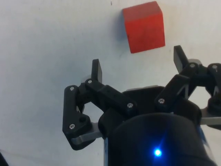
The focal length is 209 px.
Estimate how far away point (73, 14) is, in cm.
31.8
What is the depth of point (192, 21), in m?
0.33
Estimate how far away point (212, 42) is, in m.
0.35
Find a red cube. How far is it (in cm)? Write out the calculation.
Pixel: (143, 26)
Edge pixels: (125, 31), (163, 23)
Apparent size = √((163 − 125)² + (31 − 23)²) = 39 px
Real size ≈ 5.0 cm
Distance = focal length × real size ÷ apparent size = 209 × 5.0 ÷ 39 = 26.8 cm
